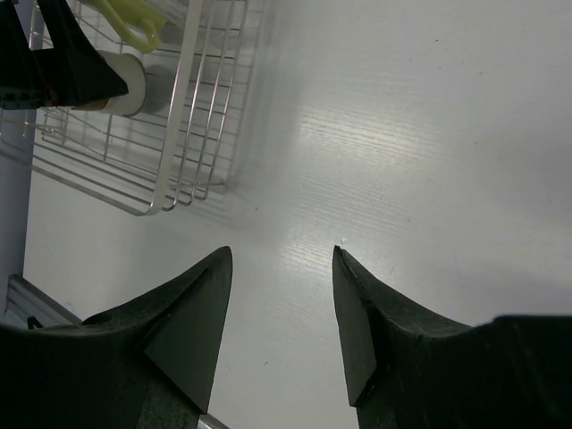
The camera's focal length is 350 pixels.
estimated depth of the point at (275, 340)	39.8 centimeters
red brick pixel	not in this picture
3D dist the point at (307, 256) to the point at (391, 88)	18.6 centimeters
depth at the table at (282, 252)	38.7 centimeters
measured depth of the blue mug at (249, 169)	blue mug not visible
